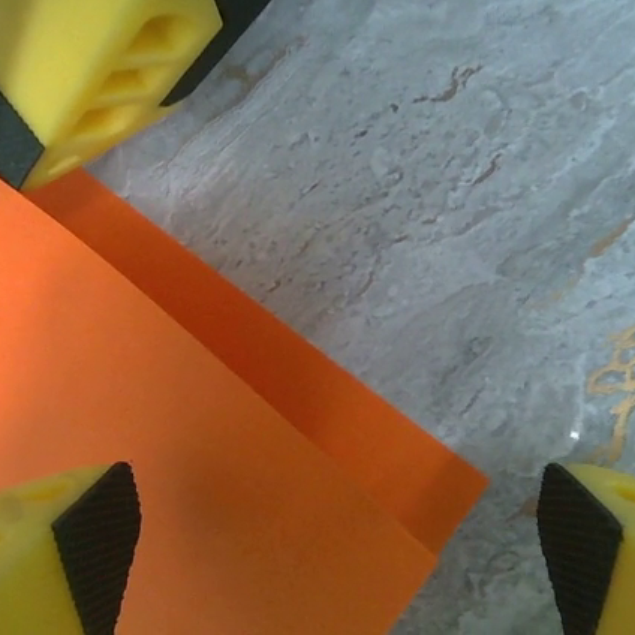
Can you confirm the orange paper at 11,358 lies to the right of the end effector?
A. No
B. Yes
A
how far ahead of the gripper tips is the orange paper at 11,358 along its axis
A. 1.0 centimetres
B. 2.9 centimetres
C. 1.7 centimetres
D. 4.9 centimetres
D
